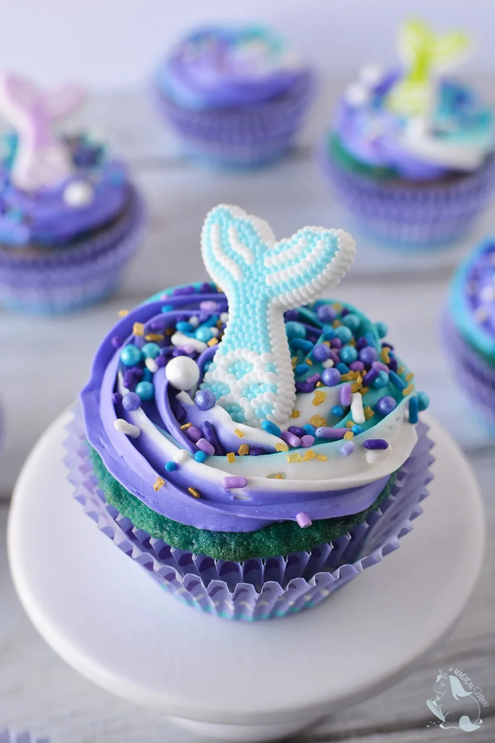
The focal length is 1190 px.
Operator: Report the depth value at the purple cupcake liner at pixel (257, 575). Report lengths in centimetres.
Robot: 26.8 centimetres
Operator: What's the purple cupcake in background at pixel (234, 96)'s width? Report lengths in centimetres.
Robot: 6.1 centimetres
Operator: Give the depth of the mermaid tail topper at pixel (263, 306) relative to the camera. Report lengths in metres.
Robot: 0.261 metres
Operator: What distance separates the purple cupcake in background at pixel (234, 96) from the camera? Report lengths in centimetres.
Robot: 45.3 centimetres
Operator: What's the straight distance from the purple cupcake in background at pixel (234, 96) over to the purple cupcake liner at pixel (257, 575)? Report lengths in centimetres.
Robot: 23.9 centimetres
